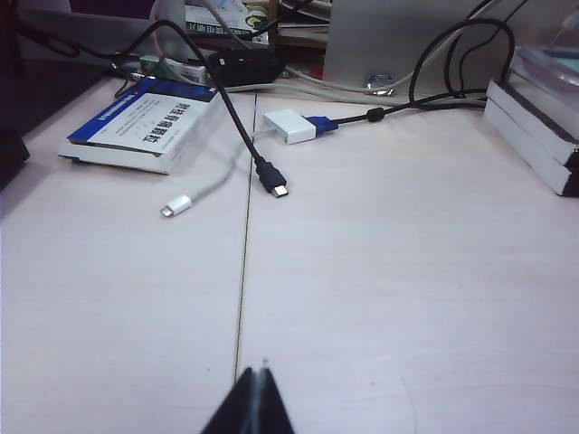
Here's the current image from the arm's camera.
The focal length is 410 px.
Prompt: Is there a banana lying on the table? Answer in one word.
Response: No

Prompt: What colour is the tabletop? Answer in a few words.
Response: Whitish, very pale

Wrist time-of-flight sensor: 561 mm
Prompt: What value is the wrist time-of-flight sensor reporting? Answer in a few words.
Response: 561 mm

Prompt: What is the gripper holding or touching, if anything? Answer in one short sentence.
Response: The gripper doesn't appear to be holding or touching anything.

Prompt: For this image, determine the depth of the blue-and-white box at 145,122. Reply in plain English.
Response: The distance between the lens and the blue-and-white box at 145,122 is 428 millimetres.

